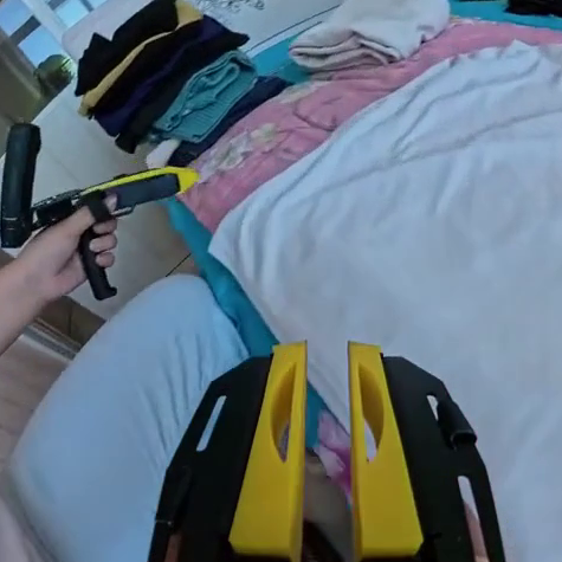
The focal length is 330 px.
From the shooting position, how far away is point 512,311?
0.252 meters

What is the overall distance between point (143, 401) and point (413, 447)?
411 mm

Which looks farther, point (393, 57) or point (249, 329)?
point (393, 57)

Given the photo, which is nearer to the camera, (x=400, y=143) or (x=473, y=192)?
(x=473, y=192)

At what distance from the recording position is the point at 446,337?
0.271m

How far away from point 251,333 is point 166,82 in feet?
2.385

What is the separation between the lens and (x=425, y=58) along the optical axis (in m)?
0.666

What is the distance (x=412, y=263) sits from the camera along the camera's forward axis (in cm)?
34.0

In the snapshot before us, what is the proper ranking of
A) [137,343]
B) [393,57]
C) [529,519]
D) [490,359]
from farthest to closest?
[393,57], [137,343], [490,359], [529,519]

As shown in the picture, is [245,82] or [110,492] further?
[245,82]

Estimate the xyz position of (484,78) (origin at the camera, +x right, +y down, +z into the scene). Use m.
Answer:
(0.373, -0.419, 0.518)

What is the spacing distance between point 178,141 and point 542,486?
101.2cm

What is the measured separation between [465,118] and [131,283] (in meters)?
1.995

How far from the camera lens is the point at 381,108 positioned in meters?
0.562

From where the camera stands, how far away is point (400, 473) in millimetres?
62

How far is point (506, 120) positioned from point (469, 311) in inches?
14.67

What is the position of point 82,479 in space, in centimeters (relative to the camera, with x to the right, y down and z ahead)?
(-24.7, 21.9, 31.0)

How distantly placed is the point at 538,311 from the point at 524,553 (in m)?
0.205

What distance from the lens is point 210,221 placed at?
655 millimetres

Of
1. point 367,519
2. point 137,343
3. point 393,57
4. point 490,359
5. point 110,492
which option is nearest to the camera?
point 367,519

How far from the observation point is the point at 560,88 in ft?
1.375

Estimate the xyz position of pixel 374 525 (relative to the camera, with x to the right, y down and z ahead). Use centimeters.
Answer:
(1.8, 4.8, 5.2)

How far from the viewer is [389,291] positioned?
13.12 inches
